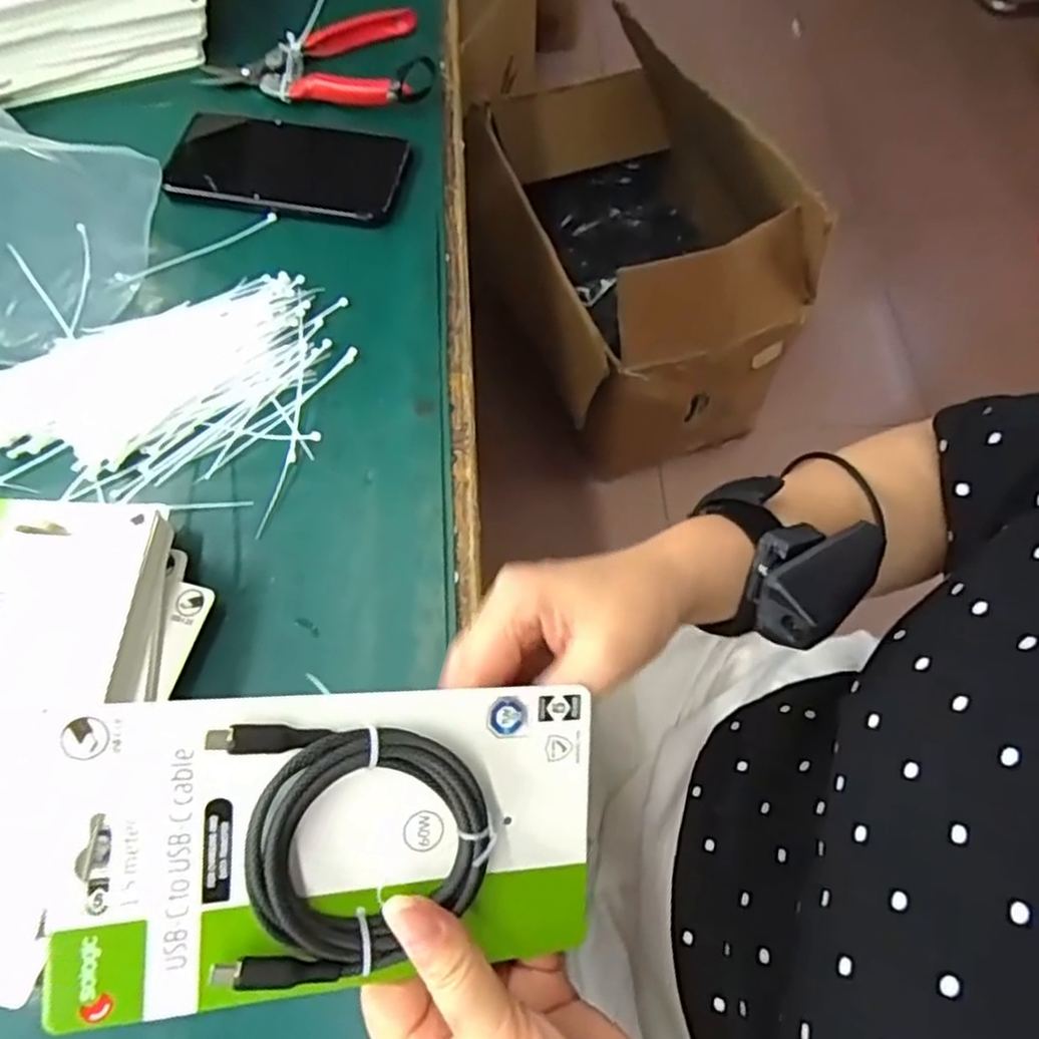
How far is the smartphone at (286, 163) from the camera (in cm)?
48.0
